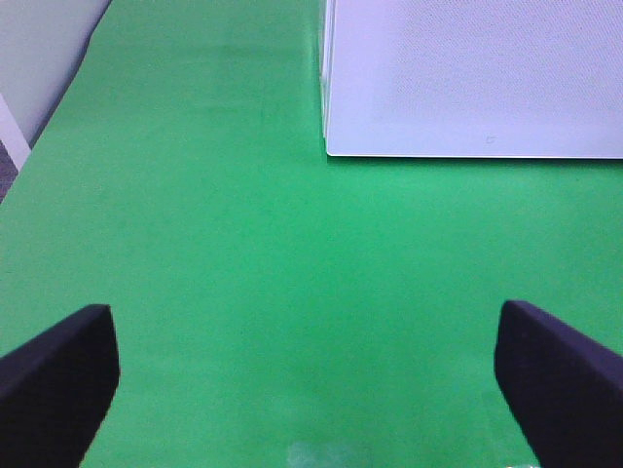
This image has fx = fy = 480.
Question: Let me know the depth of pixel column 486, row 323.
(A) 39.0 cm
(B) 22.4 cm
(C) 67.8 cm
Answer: (A)

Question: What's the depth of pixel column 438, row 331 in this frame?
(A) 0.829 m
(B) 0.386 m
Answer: (B)

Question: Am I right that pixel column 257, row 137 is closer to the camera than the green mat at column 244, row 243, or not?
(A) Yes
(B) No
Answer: (B)

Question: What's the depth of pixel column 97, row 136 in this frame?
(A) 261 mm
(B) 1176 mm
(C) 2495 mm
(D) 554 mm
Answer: (D)

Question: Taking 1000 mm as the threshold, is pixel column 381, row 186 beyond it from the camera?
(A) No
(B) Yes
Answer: (A)

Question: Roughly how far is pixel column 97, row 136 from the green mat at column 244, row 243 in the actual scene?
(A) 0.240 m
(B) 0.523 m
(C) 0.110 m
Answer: (A)

